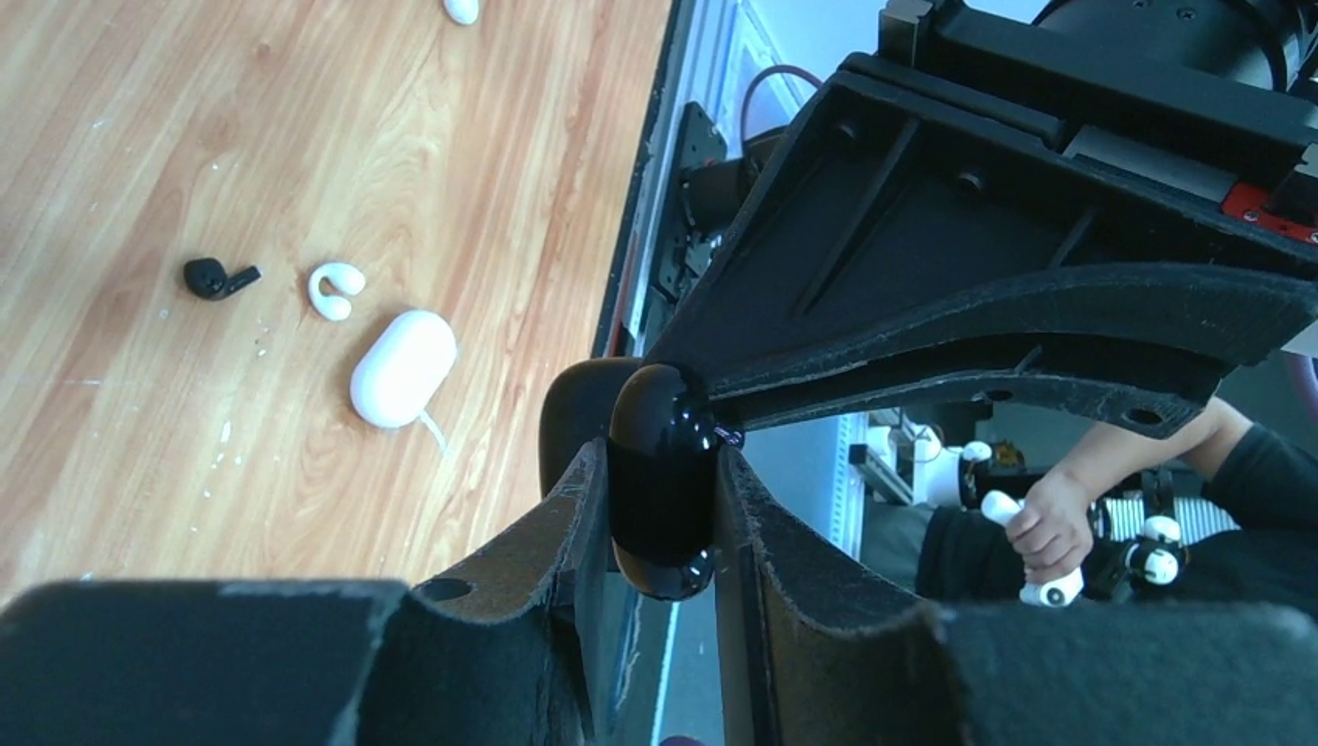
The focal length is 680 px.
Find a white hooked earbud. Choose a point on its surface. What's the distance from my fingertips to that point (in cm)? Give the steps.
Where the fingertips would meet: pixel (664, 458), depth: about 14.9 cm
White hooked earbud: pixel (341, 272), depth: about 32.5 cm
Forward = object depth - fingertip depth = 32.5 - 14.9 = 17.6 cm
Right of the fingertips: about -15.9 cm
Down from the fingertips: about -6.9 cm
Straight-line distance = sqrt(forward^2 + right^2 + down^2) = sqrt(17.6^2 + (-15.9)^2 + (-6.9)^2) = 24.7 cm
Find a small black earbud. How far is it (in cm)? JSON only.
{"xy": [207, 280], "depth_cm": 27.7}
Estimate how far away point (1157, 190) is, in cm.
11.8
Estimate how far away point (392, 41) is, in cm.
37.0
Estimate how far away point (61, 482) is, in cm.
24.2
